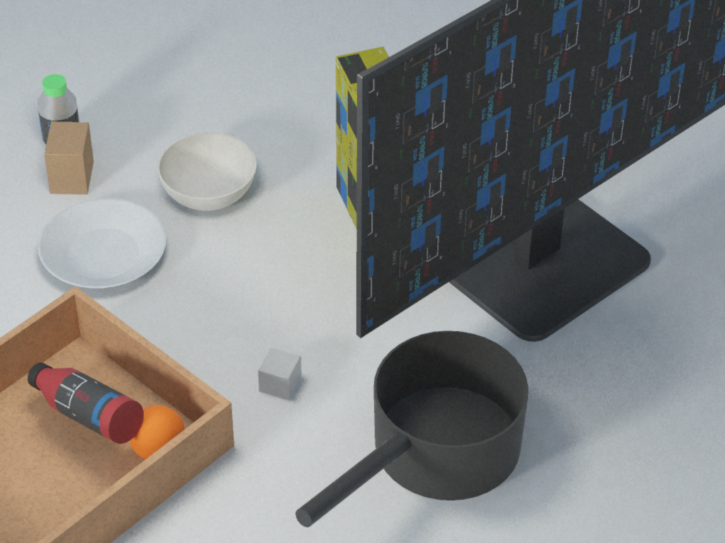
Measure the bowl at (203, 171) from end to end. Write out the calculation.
Physical span ≈ 12.3 cm
Edges: (157, 171), (255, 171)
Apparent span = 255 - 157 = 98 px
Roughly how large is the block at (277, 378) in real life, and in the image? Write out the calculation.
Physical span ≈ 5.2 cm
Edges: (273, 395), (286, 352)
Apparent span = √((286 - 273)² + (395 - 352)²) = 45 px
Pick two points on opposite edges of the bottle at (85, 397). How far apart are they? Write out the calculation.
Physical span ≈ 5.0 cm
Edges: (73, 420), (95, 380)
Apparent span = √((95 - 73)² + (420 - 380)²) = 46 px
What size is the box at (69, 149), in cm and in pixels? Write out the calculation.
Physical span ≈ 9.0 cm
Edges: (69, 122), (69, 194)
Apparent span = 194 - 122 = 72 px
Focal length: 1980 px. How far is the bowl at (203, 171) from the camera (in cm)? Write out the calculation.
Distance from the camera = focal length × physical span / apparent span = 1980 × 12.3 / 98 = 248.5 cm
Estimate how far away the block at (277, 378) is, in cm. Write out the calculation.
Distance from the camera = focal length × physical span / apparent span = 1980 × 5.2 / 45 = 228.8 cm
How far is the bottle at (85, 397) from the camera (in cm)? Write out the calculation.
Distance from the camera = focal length × physical span / apparent span = 1980 × 5.0 / 46 = 215.2 cm
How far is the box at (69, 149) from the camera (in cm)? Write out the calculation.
Distance from the camera = focal length × physical span / apparent span = 1980 × 9.0 / 72 = 247.5 cm
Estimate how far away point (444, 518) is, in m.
2.156
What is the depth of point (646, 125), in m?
2.387
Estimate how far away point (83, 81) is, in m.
2.668
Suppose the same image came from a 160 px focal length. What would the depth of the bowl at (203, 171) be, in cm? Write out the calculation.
Distance from the camera = focal length × physical span / apparent span = 160 × 12.3 / 98 = 20.1 cm
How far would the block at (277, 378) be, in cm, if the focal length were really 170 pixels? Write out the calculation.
Distance from the camera = focal length × physical span / apparent span = 170 × 5.2 / 45 = 19.6 cm
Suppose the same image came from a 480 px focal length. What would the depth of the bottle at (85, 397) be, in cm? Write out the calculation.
Distance from the camera = focal length × physical span / apparent span = 480 × 5.0 / 46 = 52.2 cm
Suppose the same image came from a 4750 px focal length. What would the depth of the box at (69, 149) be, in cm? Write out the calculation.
Distance from the camera = focal length × physical span / apparent span = 4750 × 9.0 / 72 = 593.8 cm
